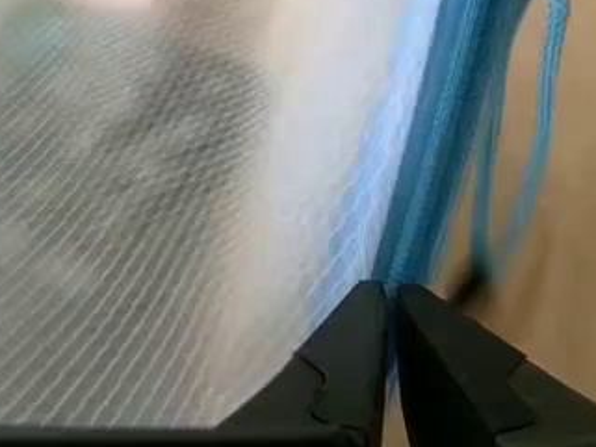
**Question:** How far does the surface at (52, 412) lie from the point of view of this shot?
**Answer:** Around 5.4 in.

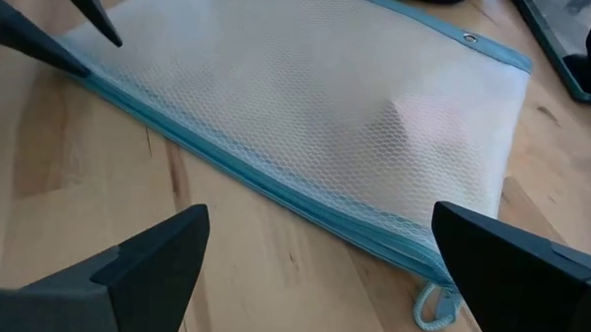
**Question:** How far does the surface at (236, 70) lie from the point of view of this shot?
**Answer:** Around 9.9 in.

